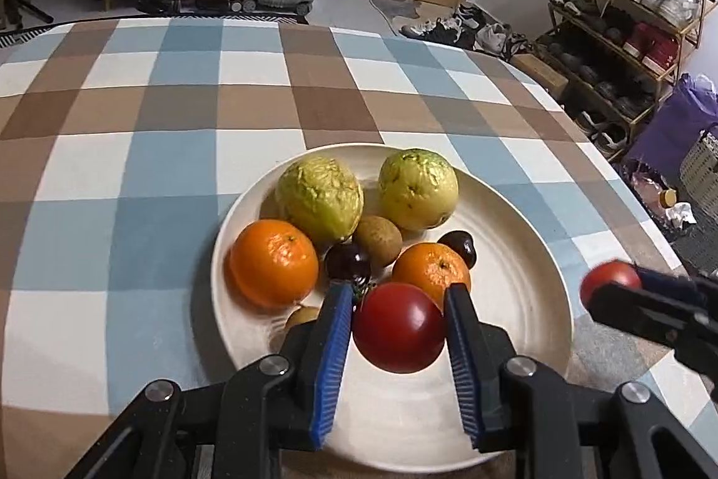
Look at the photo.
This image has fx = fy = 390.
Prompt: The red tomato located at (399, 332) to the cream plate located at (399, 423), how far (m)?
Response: 0.084 metres

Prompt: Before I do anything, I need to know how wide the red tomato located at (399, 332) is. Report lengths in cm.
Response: 2.9 centimetres

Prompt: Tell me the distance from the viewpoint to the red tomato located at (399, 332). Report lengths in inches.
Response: 4.3 inches

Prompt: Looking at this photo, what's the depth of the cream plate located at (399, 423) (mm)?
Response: 159 millimetres

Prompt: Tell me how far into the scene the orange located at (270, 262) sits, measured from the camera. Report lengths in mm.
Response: 164 millimetres

